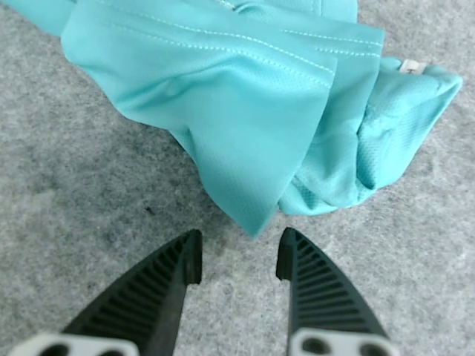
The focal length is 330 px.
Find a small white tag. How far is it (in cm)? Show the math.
Pixel: (411, 67)
Endpoints: (401, 65), (425, 68)
Size in the image = √((425 - 401)² + (68 - 65)²) = 24 px
Real size ≈ 1.0 cm
Depth = focal length × real size / size in the image = 330 × 1.0 / 24 = 13.8 cm
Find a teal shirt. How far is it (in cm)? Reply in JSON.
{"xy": [277, 93], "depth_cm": 13.7}
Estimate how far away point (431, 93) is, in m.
0.13
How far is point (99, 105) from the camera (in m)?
0.16
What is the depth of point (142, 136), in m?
0.16
